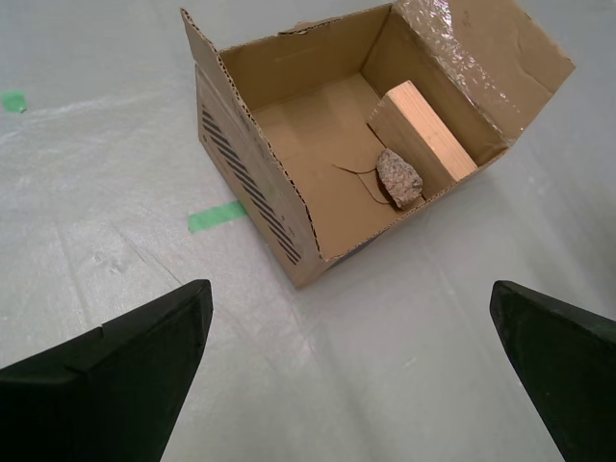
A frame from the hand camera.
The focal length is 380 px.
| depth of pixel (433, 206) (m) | 0.460 |
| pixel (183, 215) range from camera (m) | 0.385 |
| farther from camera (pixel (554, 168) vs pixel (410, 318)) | pixel (554, 168) |
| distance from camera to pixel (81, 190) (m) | 0.369 |
